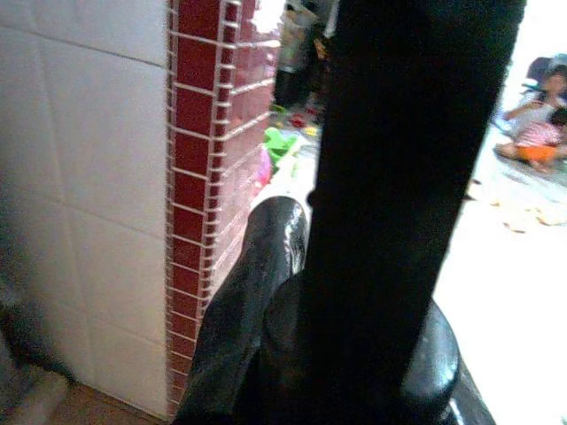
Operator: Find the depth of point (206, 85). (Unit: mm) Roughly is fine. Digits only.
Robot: 384
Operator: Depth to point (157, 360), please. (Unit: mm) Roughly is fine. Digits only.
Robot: 665
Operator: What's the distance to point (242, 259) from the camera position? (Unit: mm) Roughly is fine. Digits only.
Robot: 81
